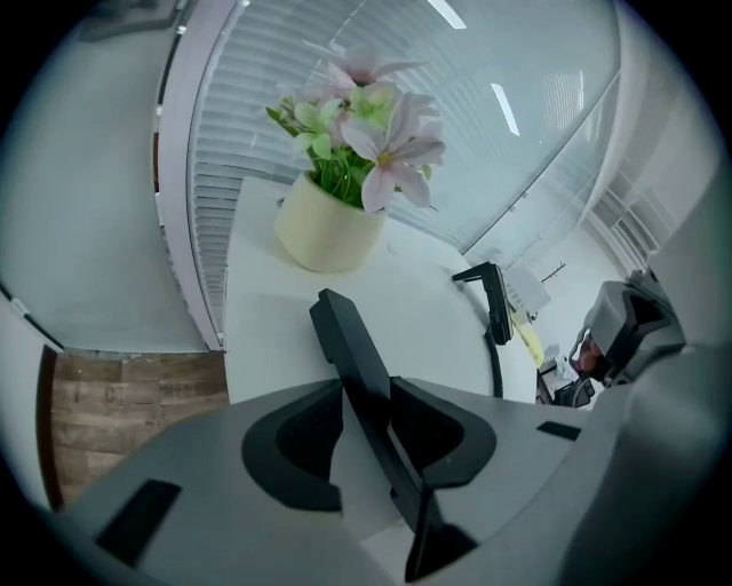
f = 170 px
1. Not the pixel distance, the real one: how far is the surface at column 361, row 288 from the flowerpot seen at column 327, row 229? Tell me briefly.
They're about 8.9 centimeters apart.
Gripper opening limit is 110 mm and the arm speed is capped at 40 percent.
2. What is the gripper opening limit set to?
110 mm
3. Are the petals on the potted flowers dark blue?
No, they are pale pink.
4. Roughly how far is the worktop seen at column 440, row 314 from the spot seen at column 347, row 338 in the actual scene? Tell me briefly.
I'd say 22.3 centimeters.
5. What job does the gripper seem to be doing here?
Handling a long black object at a white table.
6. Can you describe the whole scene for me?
A gripper with black fingers is at a white table, with a long black object between the fingers. Pale artificial-looking flowers in a cream pot stand on the table, and another black device sits near its right side. Behind are glass panels with blinds, and a wood-look floor shows at the lower left.
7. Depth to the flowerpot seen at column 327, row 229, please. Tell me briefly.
About 15.5 centimeters.
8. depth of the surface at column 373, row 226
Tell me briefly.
Its depth is about 18.2 centimeters.
